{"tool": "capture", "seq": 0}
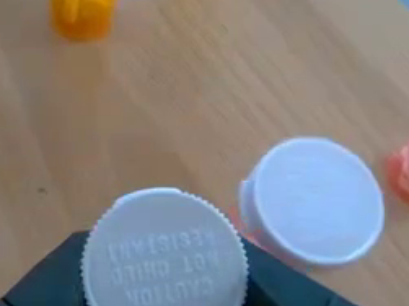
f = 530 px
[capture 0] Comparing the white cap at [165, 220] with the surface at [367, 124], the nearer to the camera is the white cap at [165, 220].
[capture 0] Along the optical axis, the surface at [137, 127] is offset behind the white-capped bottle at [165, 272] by 0.091 m.
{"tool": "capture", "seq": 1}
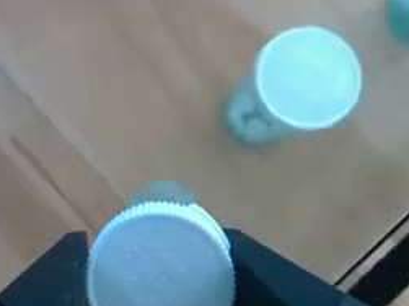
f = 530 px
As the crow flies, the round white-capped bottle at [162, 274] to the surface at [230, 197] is 0.105 m.
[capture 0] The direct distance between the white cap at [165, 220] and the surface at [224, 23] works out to 0.129 m.
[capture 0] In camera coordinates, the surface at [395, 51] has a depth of 0.211 m.
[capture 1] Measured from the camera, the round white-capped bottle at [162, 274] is 0.094 m away.
